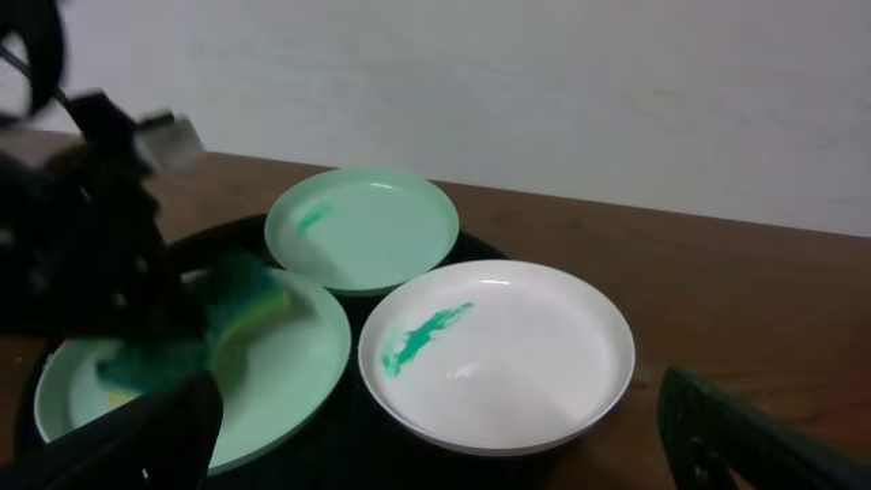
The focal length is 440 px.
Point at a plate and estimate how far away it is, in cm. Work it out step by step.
Pixel: (497, 353)
Endpoints: (358, 357), (633, 357)
Apparent span = 633 - 358 = 275 px
Physical span: about 18.6 cm
Distance from the camera = focal length * physical span / apparent span = 440 * 18.6 / 275 = 29.8 cm
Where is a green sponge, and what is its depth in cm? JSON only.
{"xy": [240, 293], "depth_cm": 30.0}
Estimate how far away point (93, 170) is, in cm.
21.2
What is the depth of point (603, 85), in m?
0.535
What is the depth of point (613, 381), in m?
0.288
